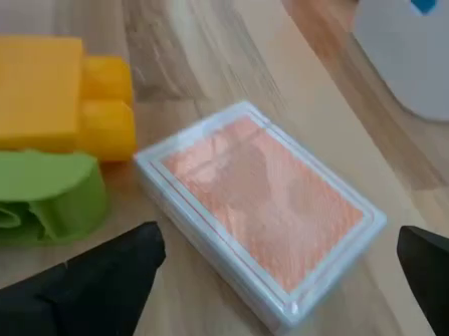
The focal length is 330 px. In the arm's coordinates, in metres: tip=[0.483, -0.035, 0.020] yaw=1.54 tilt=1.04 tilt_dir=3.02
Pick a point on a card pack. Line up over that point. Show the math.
Card pack: pixel (258, 225)
Where the gripper would land: (273, 254)
Error right in the picture ≈ -0.005 m
Error up in the picture ≈ 0.012 m
Picture right, in the arm's axes = (cos(yaw), sin(yaw)) = (cos(1.54), sin(1.54)) = (0.031, 1.000)
Picture up, in the arm's axes = (-sin(yaw), cos(yaw)) = (-1.000, 0.031)
Move = error right * picture right + error up * picture up = -0.005 * (0.031, 1.000) + 0.012 * (-1.000, 0.031) = (-0.012, -0.005) m
Target = tip + move = (0.483, -0.035) + (-0.012, -0.005) = (0.471, -0.040) m
Length of the move = sqrt((-0.012)^2 + (-0.005)^2) = 0.013 m
Lined up before the move (within 0.02 m)? 0.013 < 0.02, so yes
